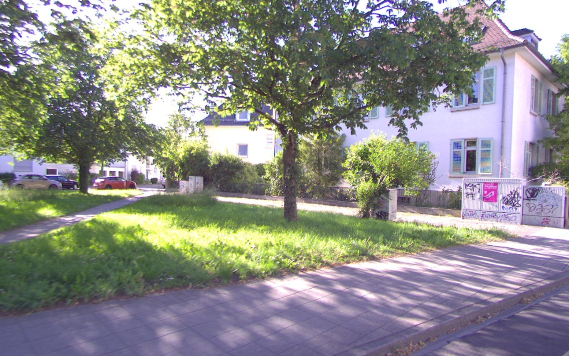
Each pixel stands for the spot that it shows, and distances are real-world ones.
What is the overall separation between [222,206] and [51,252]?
10272 millimetres

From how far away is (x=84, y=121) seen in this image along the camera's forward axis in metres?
22.0

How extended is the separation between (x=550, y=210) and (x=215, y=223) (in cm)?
1139

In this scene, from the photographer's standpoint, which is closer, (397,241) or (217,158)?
(397,241)

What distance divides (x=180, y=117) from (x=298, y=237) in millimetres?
32699

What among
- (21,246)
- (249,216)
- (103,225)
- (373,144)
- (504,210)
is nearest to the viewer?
(21,246)

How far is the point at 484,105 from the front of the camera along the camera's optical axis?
18372 mm

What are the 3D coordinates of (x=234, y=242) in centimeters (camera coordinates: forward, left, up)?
(678, 95, -116)

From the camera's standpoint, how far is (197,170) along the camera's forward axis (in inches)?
1195

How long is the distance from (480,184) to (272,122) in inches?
331

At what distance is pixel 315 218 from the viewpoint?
11.9 meters

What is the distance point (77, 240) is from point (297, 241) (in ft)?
13.5

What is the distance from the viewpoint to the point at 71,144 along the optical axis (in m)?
23.2

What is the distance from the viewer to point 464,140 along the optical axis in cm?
1904

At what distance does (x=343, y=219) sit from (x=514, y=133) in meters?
11.1

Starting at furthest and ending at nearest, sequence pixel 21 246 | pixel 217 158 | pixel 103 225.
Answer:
pixel 217 158 → pixel 103 225 → pixel 21 246

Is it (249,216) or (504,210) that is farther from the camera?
(504,210)

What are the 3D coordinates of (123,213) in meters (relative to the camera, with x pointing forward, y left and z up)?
(11.44, 5.18, -1.11)

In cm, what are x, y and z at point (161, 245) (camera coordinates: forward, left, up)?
(643, 222, -116)

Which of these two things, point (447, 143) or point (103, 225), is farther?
point (447, 143)

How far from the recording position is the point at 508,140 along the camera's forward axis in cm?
1764

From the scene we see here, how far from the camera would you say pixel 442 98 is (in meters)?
19.8

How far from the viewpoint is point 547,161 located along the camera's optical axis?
19.5 meters
